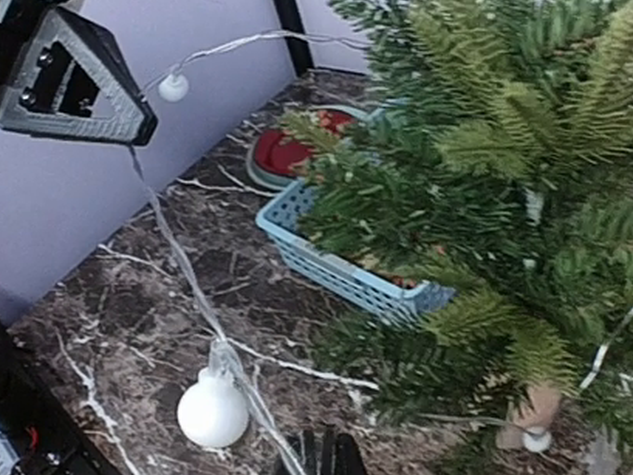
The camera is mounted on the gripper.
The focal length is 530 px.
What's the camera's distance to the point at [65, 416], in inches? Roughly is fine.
21
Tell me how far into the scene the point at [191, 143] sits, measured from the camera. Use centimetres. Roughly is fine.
88
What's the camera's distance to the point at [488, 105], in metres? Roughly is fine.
0.17
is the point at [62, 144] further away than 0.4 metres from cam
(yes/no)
yes
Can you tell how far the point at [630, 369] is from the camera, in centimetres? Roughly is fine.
23
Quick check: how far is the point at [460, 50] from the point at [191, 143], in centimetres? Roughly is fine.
77
